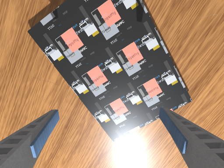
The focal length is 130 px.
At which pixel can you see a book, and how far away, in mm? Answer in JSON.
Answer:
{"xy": [112, 61], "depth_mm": 170}

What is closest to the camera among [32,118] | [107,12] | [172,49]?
[107,12]

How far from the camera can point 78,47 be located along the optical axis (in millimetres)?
165

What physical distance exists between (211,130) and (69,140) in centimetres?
24.1

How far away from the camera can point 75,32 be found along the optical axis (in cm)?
16.0

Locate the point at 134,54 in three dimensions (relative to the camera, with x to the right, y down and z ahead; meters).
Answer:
(0.029, -0.039, 0.167)

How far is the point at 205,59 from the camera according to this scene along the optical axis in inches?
7.08

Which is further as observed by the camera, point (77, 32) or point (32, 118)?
point (32, 118)

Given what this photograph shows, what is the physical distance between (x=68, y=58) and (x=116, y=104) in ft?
0.305

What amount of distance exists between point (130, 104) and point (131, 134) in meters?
0.063

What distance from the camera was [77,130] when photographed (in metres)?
0.216

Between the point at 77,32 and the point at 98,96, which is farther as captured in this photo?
the point at 98,96

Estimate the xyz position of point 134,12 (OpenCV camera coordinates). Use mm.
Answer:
(27, -85, 153)

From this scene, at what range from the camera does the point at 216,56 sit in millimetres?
178

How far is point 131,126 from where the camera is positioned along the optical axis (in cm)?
20.0

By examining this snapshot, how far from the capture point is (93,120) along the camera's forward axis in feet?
0.688

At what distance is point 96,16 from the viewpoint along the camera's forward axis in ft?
0.506

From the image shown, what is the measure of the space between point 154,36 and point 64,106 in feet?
0.542
